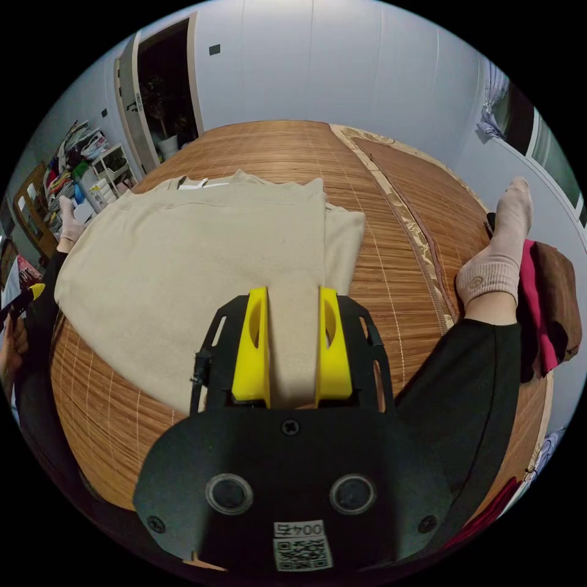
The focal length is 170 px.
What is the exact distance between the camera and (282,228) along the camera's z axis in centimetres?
24.4

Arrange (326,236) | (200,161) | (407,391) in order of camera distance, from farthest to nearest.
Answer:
(200,161)
(326,236)
(407,391)

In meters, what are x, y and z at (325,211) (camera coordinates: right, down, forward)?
(0.050, -0.144, 0.262)

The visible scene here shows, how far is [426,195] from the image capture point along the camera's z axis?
41.9 centimetres

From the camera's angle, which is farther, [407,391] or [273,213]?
[273,213]

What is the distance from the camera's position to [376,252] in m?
0.272

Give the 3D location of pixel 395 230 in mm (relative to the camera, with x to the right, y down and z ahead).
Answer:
(208, -140, 305)

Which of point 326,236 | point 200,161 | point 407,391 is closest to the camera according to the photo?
point 407,391

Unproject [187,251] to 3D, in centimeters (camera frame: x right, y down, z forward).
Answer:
(-16.5, -7.1, 22.6)

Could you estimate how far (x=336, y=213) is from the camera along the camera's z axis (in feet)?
0.893

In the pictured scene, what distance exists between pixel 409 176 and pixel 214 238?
733 millimetres

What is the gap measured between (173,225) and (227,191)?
14.0cm

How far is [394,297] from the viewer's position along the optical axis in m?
0.235

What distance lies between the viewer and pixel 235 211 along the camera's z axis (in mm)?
274

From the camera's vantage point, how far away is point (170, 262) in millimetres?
216

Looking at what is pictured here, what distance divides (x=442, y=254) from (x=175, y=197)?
0.641 m

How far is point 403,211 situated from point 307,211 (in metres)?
0.272

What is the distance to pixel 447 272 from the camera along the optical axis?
0.885ft

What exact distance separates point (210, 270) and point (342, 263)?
0.178m

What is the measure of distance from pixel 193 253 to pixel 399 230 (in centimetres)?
38.9

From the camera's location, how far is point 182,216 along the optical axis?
0.889 feet

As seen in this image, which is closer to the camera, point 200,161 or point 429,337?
point 429,337

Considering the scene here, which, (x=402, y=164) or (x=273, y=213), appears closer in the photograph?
(x=273, y=213)
